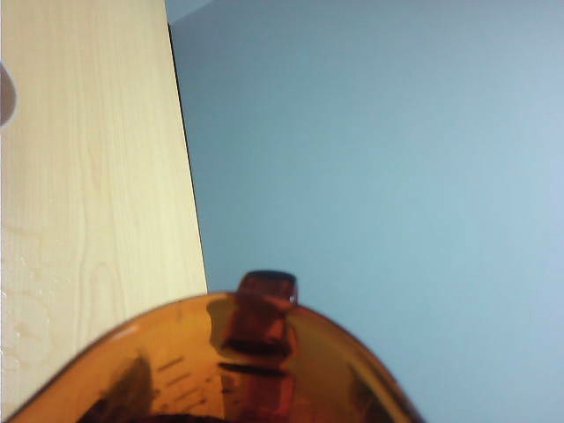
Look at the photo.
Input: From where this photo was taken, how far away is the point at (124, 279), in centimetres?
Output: 43.4 cm
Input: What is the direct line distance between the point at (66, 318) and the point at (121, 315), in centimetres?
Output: 6.5 cm
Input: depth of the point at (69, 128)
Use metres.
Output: 0.428 m
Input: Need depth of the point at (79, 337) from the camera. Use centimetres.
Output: 36.1 cm
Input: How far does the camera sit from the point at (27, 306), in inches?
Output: 12.8 in
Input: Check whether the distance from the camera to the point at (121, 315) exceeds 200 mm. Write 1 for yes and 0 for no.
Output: 1
